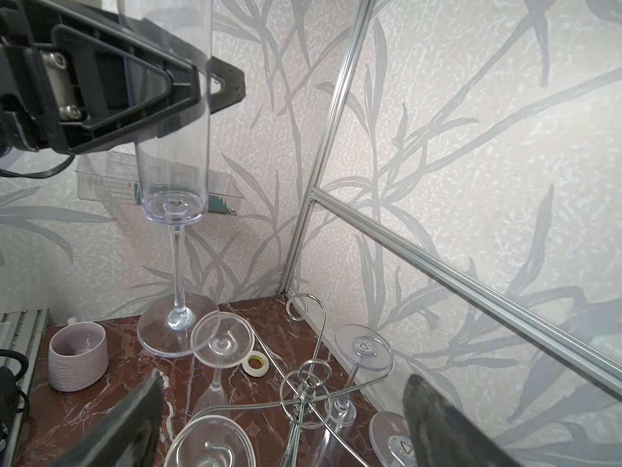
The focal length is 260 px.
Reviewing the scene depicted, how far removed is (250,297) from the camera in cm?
100.5

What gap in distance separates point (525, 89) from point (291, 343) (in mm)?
764

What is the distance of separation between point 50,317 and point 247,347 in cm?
70.1

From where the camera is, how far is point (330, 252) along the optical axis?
0.894 metres

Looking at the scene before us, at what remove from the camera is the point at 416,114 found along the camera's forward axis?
0.677 metres

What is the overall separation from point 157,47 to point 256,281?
91.8 centimetres

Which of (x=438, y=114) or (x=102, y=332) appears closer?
(x=102, y=332)

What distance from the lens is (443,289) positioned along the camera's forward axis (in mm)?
629

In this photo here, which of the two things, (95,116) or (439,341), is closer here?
(95,116)

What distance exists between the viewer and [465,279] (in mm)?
557

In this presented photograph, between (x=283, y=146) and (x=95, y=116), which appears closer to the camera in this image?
(x=95, y=116)

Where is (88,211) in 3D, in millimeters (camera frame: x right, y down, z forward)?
(-540, -51, 575)

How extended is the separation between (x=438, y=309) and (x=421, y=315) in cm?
4.4

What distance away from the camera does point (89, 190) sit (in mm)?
556

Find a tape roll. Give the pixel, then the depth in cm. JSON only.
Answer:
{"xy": [256, 362], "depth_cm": 68.5}

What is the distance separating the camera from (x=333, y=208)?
0.862 metres

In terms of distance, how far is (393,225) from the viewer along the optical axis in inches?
28.45

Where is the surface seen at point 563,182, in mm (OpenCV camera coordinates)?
(414, -79, 491)
